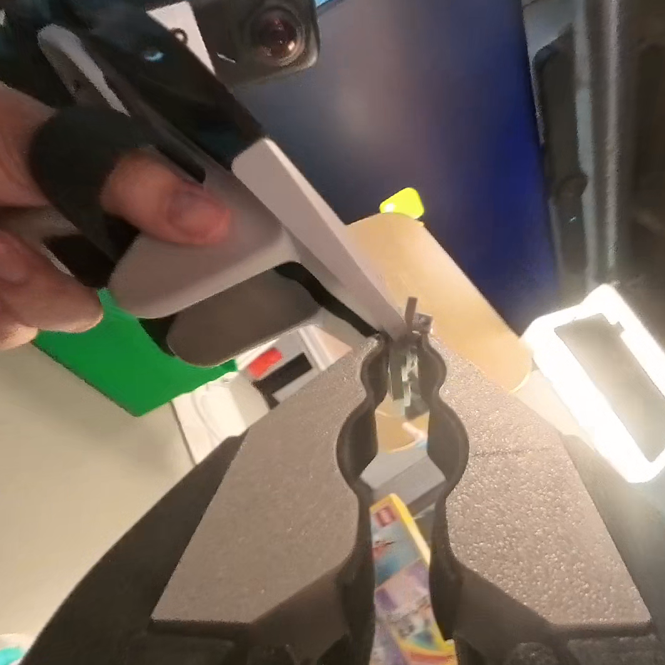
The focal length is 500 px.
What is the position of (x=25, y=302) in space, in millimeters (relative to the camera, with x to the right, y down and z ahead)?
(-88, -7, 168)

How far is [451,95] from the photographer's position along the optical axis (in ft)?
5.204

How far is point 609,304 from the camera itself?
54.7cm

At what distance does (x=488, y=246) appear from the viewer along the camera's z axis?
1.986 m

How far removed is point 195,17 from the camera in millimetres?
216

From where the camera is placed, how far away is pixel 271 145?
0.147 metres

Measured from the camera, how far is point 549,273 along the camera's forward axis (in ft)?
7.195

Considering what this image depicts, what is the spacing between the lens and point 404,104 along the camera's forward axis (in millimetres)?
1562

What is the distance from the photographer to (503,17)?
58.77 inches

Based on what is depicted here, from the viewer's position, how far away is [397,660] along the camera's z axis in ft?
1.561
